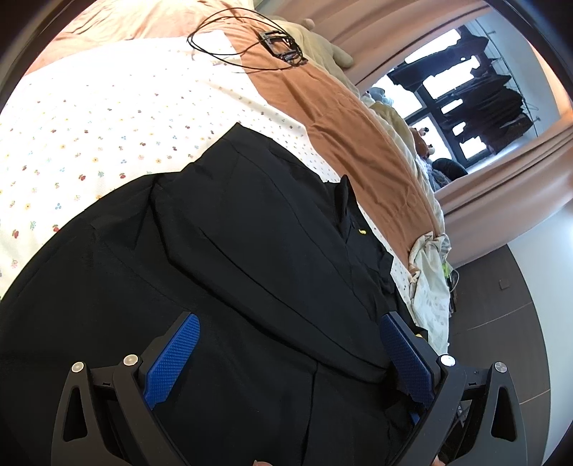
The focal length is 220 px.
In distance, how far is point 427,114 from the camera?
1599 millimetres

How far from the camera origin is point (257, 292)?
8.26 inches

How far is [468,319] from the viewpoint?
124.5 cm

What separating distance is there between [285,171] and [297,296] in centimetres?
20.1

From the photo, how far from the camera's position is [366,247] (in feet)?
1.486

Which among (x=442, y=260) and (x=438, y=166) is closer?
(x=442, y=260)

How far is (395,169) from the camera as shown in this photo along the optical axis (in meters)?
0.621

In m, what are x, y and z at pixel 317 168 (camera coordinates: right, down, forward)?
(0.065, -0.178, 0.463)

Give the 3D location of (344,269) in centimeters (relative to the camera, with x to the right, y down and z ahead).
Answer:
(9.0, 3.3, 34.2)

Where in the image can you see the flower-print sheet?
(107, 118)

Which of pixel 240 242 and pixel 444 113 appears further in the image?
pixel 444 113

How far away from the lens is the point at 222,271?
0.629 feet

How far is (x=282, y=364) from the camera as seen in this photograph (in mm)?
191

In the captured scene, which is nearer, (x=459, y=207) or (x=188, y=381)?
(x=188, y=381)

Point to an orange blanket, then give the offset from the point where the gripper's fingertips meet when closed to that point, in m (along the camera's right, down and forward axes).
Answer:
[344,118], offset (0.160, -0.403, 0.403)

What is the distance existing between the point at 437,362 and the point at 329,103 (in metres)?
0.633

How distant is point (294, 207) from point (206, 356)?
23.0cm

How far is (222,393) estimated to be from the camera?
0.442 ft

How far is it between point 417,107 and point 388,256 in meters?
2.141
